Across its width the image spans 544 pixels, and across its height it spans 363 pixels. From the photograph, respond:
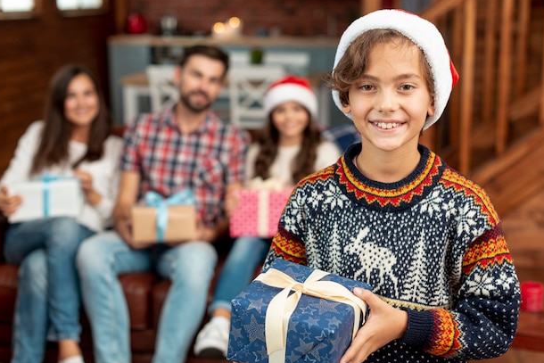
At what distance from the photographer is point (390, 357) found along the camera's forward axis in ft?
4.06

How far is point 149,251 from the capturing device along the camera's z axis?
2.77m

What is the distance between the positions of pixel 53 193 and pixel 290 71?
9.80ft

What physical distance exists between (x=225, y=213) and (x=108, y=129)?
596 millimetres

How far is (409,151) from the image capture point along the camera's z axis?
3.98 feet

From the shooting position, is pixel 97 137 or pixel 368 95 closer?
pixel 368 95

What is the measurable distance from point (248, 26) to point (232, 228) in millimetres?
5221

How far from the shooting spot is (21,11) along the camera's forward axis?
5.87 metres

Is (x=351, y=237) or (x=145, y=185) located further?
(x=145, y=185)

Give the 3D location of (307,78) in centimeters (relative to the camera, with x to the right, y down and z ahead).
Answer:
(25, -72, 521)

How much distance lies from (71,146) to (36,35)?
11.4 feet

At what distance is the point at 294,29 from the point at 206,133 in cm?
482

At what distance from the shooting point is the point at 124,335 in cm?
257

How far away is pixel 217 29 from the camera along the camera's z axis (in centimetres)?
739

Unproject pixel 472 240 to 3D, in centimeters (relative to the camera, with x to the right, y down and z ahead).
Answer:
(31, 9, 116)

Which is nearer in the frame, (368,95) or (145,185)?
(368,95)

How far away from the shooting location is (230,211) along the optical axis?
2.77 metres

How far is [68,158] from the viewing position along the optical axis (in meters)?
2.94

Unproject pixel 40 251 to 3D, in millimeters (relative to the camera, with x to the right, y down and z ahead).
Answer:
(-843, 257, 2714)

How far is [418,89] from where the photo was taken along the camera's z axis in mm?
1158

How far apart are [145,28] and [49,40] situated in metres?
1.53
